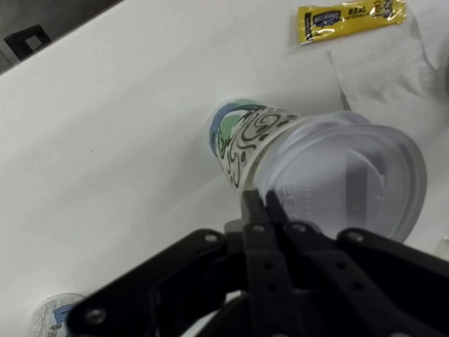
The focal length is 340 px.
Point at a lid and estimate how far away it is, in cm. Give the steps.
Location: (345, 176)
Edge pixels: (257, 176), (426, 185)
Size in the image = sqrt((426 - 257)^2 + (185 - 176)^2) = 169 px
True size: about 8.9 cm
Distance from the camera = focal length * true size / size in the image = 340 * 8.9 / 169 = 17.9 cm
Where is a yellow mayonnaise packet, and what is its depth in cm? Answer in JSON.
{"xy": [345, 19], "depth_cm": 29.5}
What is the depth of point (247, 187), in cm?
20.1
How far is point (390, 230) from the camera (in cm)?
18.9
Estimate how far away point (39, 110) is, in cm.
26.1
